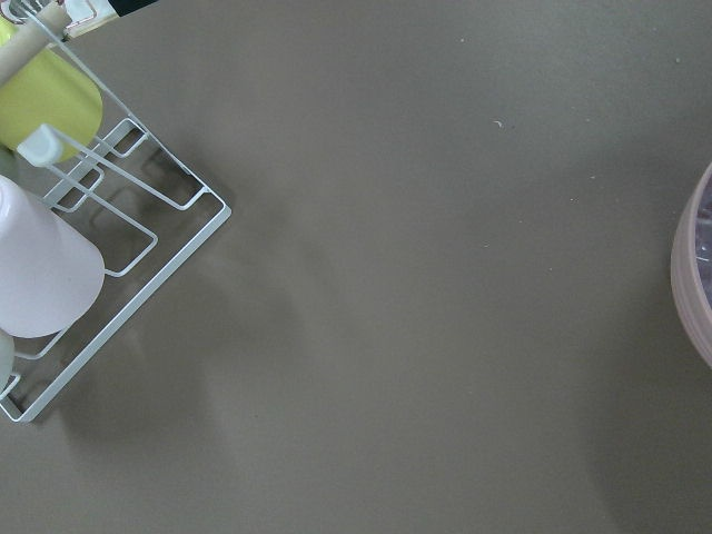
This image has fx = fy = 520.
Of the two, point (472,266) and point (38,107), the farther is point (472,266).
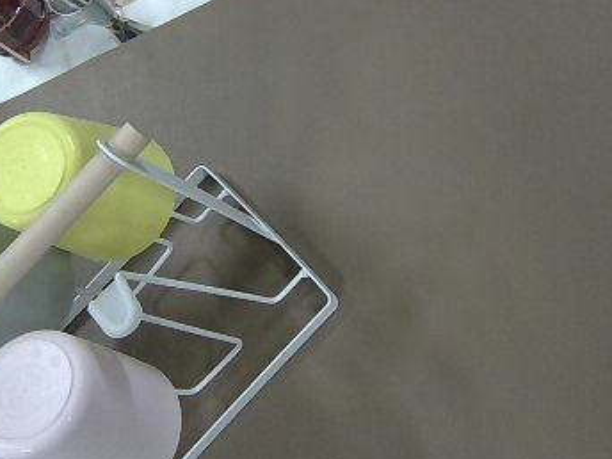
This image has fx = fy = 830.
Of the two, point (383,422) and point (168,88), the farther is point (168,88).
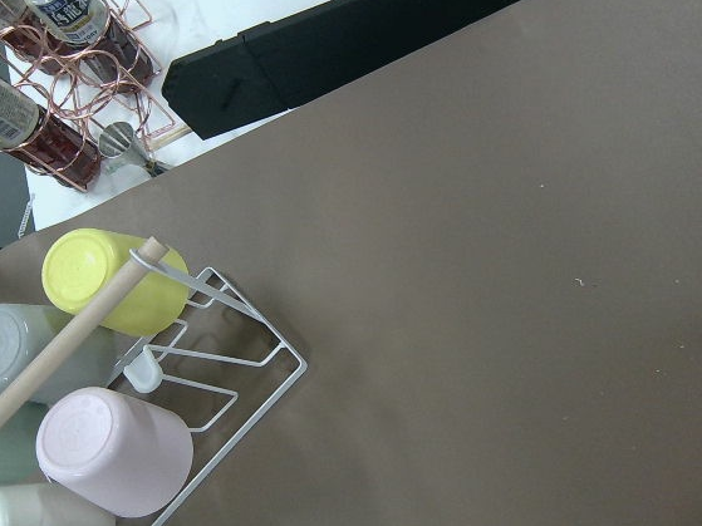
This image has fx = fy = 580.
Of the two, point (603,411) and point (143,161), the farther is point (143,161).
